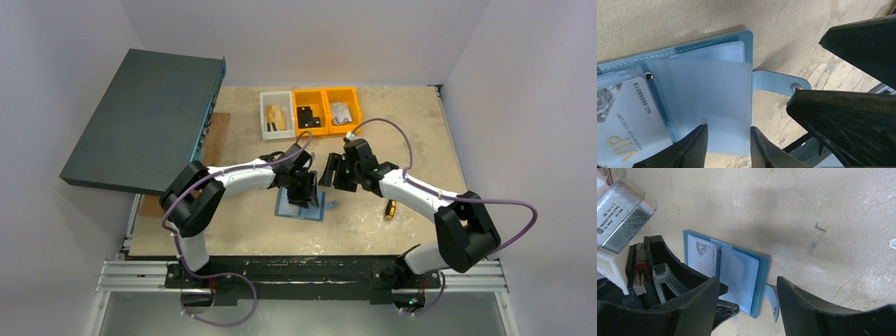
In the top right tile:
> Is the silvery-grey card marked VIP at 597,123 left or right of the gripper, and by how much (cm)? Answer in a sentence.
With respect to the gripper tips, the lateral displacement of the silvery-grey card marked VIP at 597,123 is 7.7 centimeters left.
